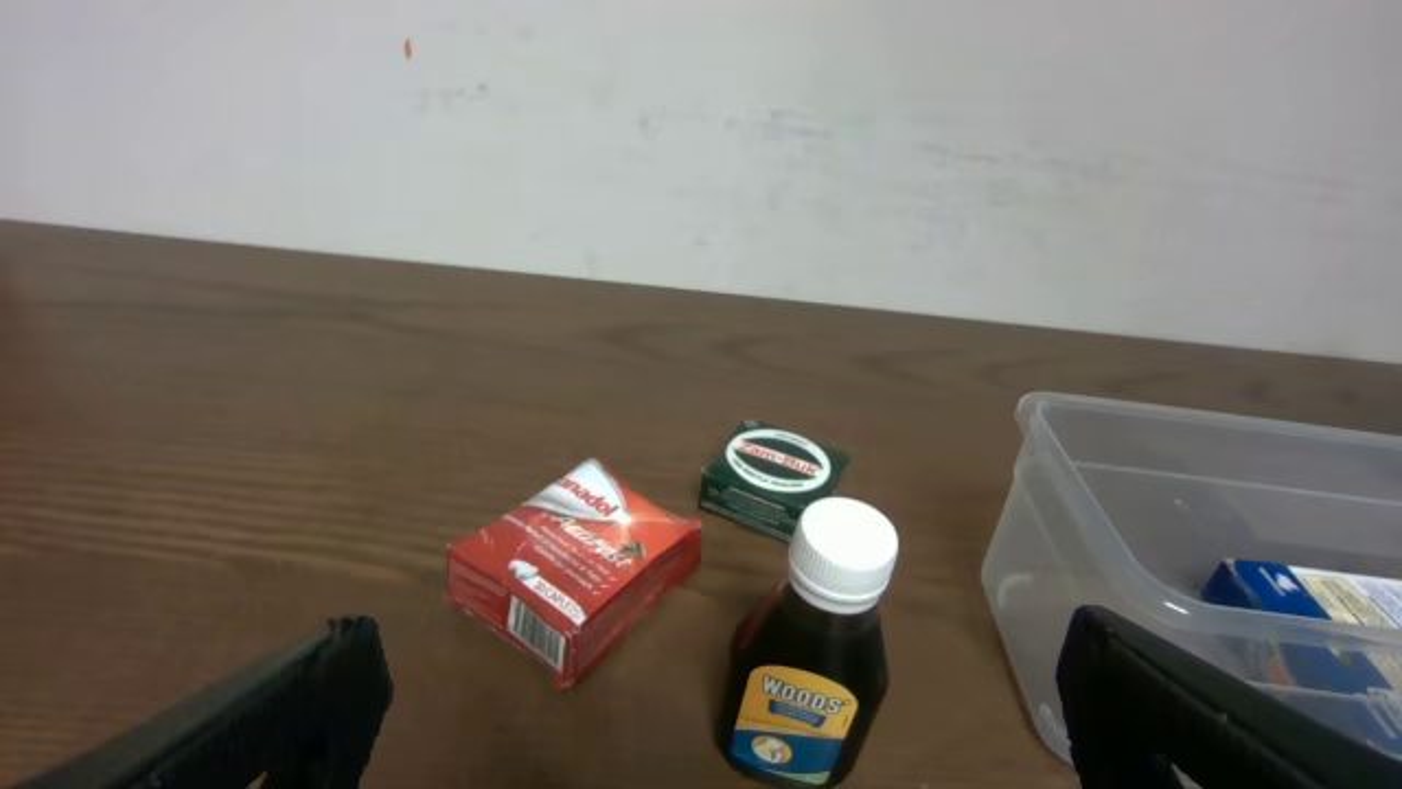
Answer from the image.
[request] If a printer prints this photo starting from its top edge, which of the white cap seen at (844, 544) or the dark bottle seen at (805, 682) gets printed first?
[reply] The white cap.
[request] If the white cap seen at (844, 544) and the red box seen at (561, 573) were moved into a crowded drawer, which would need the larger clear patch, the white cap seen at (844, 544) or the red box seen at (561, 573)?
[reply] The red box.
